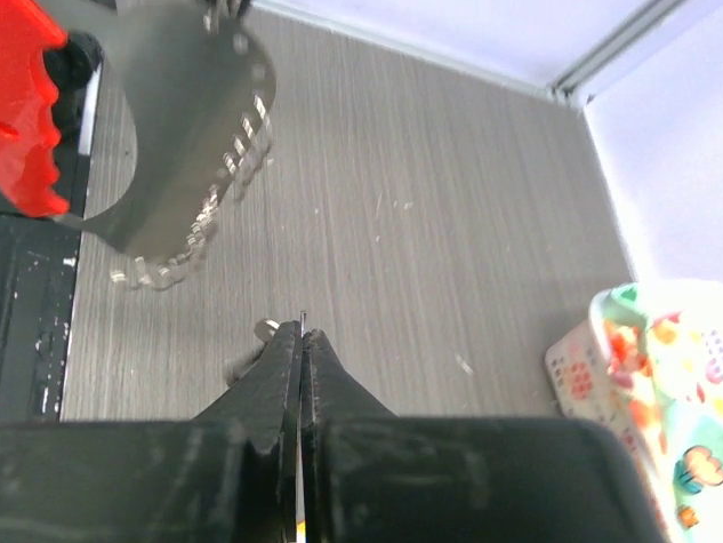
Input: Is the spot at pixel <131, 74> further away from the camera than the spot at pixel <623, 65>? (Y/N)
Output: N
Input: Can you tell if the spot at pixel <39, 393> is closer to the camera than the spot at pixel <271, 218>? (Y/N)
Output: Y
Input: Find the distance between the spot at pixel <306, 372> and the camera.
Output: 10.4 cm
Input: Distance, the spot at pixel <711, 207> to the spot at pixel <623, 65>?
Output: 27.5 cm
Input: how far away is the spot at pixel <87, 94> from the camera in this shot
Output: 43.2 cm
